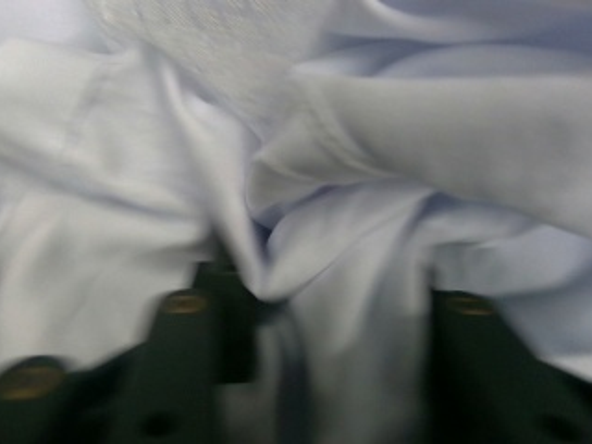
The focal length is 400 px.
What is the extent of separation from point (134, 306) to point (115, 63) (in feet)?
0.186

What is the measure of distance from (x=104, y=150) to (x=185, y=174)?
0.020m

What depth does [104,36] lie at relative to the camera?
8.8cm

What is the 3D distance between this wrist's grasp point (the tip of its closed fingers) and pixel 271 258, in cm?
2.4

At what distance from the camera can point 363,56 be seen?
8.9 cm

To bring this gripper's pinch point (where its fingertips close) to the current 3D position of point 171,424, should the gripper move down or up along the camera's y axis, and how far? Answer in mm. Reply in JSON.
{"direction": "down", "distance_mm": 18}

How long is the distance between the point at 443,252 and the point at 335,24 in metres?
0.056

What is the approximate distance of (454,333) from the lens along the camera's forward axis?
6.7 cm

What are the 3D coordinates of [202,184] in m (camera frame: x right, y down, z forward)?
(-0.022, -0.009, 0.093)

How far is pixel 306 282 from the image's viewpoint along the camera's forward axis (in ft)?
0.286

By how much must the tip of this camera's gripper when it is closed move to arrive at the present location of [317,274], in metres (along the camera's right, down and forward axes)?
(0.004, 0.004, -0.026)

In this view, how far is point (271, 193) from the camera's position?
3.66 inches

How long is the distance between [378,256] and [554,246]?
0.045 metres

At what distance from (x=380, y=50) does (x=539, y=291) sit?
2.70 inches

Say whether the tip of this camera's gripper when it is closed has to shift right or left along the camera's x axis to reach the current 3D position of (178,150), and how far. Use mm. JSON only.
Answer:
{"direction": "left", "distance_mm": 28}

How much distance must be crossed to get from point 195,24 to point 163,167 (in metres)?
0.033

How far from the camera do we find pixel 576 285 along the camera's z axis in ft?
0.336

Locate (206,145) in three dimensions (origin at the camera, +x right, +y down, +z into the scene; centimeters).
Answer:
(-2.1, -1.8, 9.2)

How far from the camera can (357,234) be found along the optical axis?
0.090 m

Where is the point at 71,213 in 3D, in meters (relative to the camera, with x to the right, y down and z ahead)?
(-0.054, -0.002, 0.091)

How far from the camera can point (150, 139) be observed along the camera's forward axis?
0.301 feet

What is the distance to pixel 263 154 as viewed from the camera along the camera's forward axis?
9.0cm
